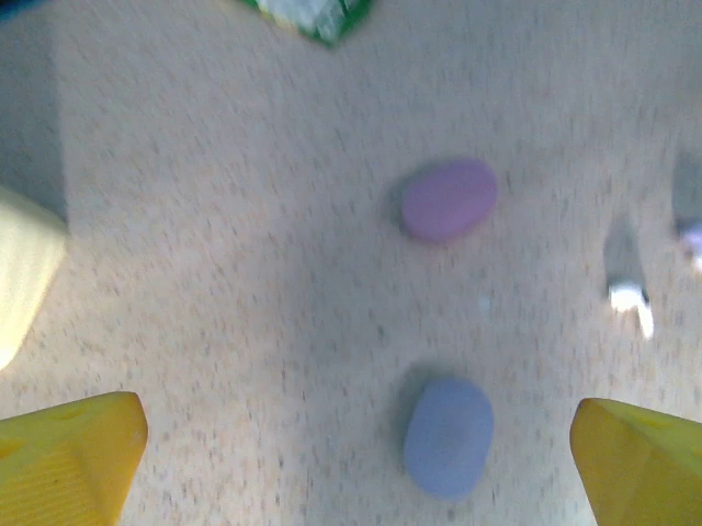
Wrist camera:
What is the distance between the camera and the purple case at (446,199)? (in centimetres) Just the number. 25.1
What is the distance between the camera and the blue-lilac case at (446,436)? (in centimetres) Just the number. 21.9
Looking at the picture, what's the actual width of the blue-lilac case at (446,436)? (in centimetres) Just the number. 4.3
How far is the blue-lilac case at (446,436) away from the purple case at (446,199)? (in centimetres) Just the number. 13.1
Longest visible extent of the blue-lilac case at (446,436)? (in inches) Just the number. 2.5
